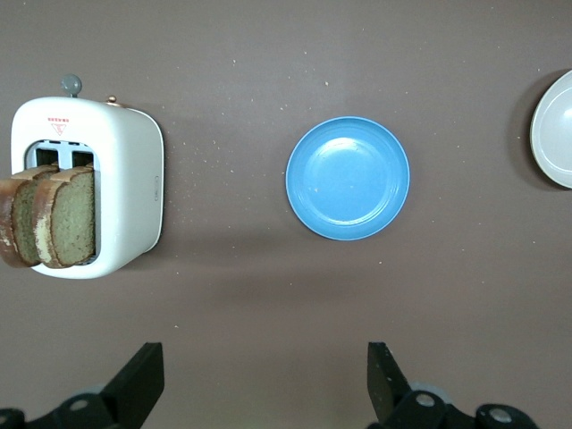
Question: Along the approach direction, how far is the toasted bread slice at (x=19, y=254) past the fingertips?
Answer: Approx. 19.3cm

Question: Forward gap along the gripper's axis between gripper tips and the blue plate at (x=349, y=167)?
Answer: Approx. 41.1cm

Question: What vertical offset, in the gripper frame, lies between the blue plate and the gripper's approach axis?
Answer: Up: 10.9cm

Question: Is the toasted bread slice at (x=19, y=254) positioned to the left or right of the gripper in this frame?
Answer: Left

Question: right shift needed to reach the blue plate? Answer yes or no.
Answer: Yes

